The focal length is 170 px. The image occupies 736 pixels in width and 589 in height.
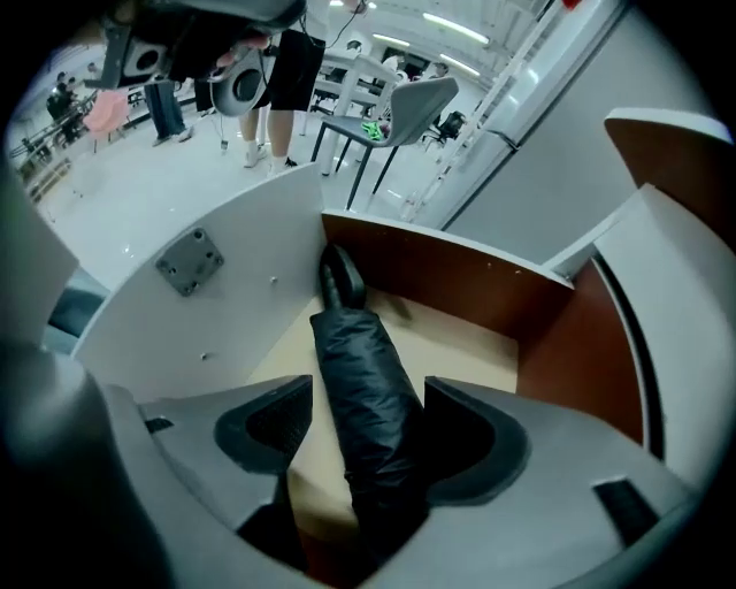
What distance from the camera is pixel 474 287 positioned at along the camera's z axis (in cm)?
16.6

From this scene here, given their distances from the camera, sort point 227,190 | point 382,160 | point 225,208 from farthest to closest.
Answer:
point 382,160
point 227,190
point 225,208

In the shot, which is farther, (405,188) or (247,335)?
(405,188)

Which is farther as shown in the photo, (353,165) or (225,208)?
(353,165)

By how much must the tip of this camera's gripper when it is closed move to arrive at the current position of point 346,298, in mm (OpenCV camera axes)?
(-13, -48, 71)

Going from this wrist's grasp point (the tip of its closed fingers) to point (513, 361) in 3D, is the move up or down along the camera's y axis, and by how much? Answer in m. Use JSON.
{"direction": "down", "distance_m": 0.029}

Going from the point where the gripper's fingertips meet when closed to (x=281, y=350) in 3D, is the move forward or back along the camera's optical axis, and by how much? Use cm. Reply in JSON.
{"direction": "forward", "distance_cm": 8.5}

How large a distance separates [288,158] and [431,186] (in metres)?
0.90

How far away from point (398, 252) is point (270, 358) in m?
0.19

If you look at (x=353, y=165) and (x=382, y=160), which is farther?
(x=382, y=160)

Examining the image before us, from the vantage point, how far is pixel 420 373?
0.558 ft

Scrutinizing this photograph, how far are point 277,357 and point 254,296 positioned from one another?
0.08 meters

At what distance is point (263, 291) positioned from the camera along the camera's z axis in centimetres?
15.9

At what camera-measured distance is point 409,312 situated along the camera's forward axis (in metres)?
0.22

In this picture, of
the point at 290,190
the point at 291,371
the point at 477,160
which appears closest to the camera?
the point at 290,190

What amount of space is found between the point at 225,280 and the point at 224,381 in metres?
0.10

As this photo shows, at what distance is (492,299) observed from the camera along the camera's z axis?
0.16 m

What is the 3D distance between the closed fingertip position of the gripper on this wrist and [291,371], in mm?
108

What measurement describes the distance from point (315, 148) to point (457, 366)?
1200 mm

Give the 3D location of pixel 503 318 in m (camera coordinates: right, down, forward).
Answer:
(0.160, 0.029, 0.173)

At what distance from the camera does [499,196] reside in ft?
1.16

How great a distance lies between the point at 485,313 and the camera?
0.18 m

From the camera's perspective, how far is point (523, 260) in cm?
12.8

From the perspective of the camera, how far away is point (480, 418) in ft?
0.15

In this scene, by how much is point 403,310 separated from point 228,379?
213 mm

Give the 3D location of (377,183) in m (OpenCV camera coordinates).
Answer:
(0.086, -0.812, 1.159)

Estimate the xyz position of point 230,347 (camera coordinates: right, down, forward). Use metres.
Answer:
(-0.127, 0.051, 0.136)
